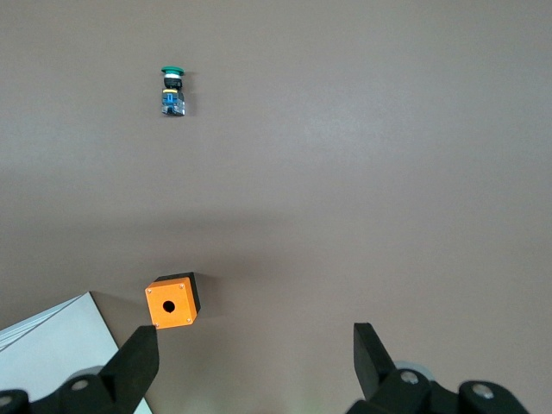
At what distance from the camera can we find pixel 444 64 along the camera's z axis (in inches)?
23.01

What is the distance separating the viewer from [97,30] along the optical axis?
0.591m

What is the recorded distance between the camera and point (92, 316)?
25.12 inches

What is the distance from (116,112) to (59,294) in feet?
1.248

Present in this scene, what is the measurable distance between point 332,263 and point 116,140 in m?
0.469

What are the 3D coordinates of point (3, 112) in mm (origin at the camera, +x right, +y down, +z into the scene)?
(-510, -178, 615)

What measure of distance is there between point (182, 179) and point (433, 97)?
18.92 inches

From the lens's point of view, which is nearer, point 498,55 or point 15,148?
point 498,55

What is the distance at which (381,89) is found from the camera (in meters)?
0.593

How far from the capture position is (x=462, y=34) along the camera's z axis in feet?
1.891

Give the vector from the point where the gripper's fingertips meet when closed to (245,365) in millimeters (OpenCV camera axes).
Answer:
(-56, 260, 513)

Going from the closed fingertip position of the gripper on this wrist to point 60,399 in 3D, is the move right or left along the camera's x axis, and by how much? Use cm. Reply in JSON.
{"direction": "left", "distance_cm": 5.4}

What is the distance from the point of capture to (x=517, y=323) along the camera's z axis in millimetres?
650

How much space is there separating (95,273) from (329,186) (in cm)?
48.8

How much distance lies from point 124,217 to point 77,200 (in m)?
0.097

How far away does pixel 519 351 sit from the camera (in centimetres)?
65.8

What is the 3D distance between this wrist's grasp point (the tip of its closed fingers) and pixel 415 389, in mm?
84

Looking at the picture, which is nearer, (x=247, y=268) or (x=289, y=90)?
(x=289, y=90)

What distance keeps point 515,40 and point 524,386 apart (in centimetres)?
66.4

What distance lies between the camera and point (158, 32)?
589mm

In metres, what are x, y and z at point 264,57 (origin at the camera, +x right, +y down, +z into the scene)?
(-0.025, -0.268, 0.591)

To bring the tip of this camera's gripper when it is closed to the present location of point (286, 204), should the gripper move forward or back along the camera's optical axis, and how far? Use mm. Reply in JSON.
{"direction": "forward", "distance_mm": 464}

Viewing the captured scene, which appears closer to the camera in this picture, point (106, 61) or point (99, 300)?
point (106, 61)

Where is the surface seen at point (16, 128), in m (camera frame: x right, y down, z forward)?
(-0.489, -0.149, 0.619)

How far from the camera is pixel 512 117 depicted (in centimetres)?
59.5
